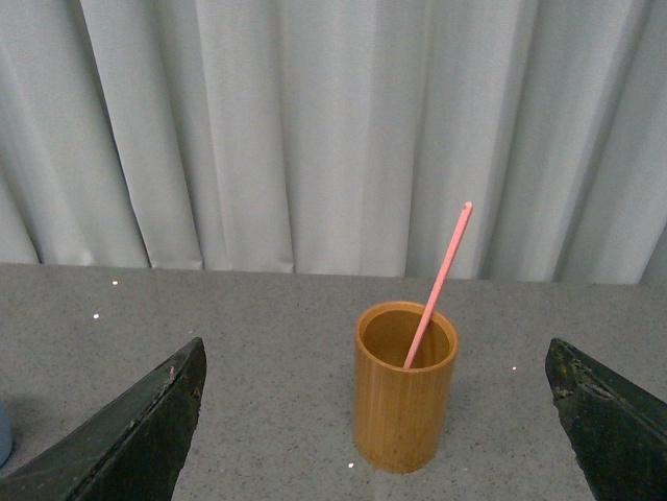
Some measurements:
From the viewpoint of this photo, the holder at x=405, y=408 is 32 centimetres away.
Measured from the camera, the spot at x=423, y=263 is 66 centimetres away.
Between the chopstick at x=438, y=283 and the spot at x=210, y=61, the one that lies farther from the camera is the spot at x=210, y=61.
